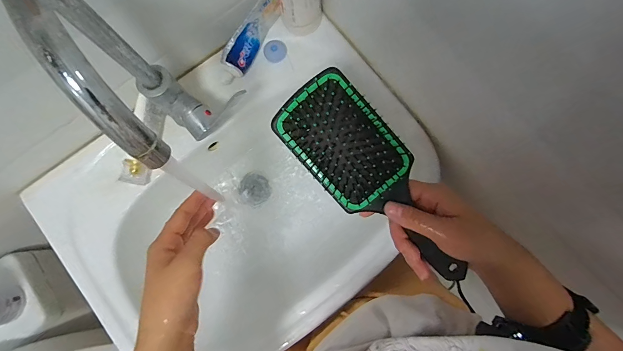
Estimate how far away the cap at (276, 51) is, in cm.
52.5
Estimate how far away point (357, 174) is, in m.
0.273
